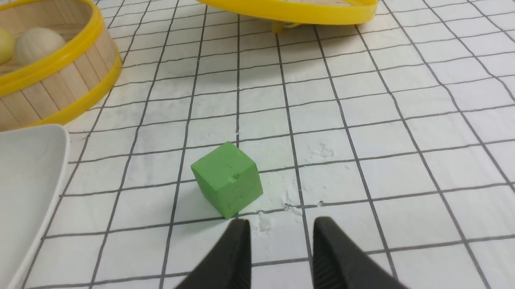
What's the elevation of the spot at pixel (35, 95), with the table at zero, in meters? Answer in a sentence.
Its height is 0.041 m.

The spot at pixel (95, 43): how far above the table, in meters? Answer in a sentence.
Its height is 0.051 m.

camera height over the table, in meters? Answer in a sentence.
The camera is at 0.209 m.

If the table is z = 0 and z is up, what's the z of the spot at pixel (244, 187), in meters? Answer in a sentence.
Its height is 0.021 m.

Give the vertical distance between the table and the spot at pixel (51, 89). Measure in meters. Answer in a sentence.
Its height is 0.040 m.

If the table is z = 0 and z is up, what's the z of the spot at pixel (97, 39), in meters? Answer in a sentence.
Its height is 0.053 m.

